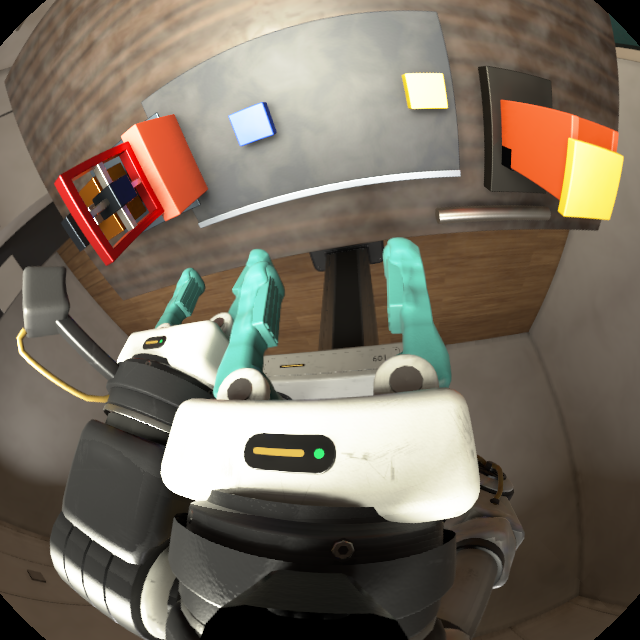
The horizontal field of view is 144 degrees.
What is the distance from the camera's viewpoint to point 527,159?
0.572 ft

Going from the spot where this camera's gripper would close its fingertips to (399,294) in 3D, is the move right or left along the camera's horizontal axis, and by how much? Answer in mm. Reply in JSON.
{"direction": "right", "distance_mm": 23}

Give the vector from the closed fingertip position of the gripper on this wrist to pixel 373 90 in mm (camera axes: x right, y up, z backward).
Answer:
(54, 230, -75)

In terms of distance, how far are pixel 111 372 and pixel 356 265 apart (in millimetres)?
1169

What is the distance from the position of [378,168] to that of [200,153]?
23.2cm

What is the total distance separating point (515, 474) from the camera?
4.215 ft

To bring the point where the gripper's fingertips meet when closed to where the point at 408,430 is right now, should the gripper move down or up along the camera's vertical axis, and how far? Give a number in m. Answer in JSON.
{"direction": "down", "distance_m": 0.045}

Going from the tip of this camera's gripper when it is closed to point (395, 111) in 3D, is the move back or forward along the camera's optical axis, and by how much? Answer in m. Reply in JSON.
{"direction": "forward", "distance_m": 0.092}

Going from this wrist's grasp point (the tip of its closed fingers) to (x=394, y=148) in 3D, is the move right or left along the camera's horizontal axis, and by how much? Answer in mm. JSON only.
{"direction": "right", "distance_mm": 84}

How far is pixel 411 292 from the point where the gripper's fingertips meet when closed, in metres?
0.047

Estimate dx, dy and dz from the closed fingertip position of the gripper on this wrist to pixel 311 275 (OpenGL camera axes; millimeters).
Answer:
(-65, 288, -1644)

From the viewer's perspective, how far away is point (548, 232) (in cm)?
123.2

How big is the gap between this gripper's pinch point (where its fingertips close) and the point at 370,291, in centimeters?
95.1

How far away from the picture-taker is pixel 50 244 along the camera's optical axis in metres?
1.132

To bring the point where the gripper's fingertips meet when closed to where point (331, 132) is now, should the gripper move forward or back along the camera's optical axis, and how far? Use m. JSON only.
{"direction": "forward", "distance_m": 0.120}

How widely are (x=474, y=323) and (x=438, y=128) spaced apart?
86.60 inches

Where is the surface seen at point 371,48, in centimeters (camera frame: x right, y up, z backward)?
(5.5, 29.1, -15.5)

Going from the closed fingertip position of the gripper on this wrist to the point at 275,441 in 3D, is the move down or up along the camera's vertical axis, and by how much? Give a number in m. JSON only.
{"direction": "down", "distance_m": 0.049}

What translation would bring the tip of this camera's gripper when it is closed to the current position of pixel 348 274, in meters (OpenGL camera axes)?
(0.126, 0.185, -1.035)

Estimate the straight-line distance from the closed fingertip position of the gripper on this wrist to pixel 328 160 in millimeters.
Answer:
225
